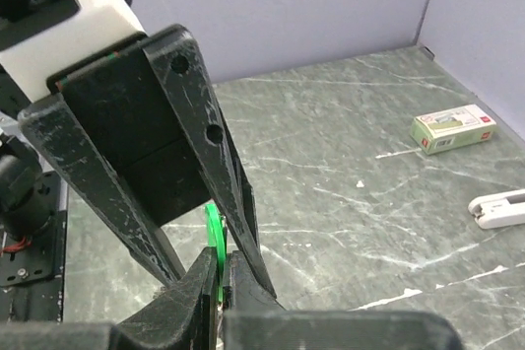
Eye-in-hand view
The depth of the green-and-white cardboard box is 0.586 m.
The real width of the green-and-white cardboard box is roughly 0.064 m.
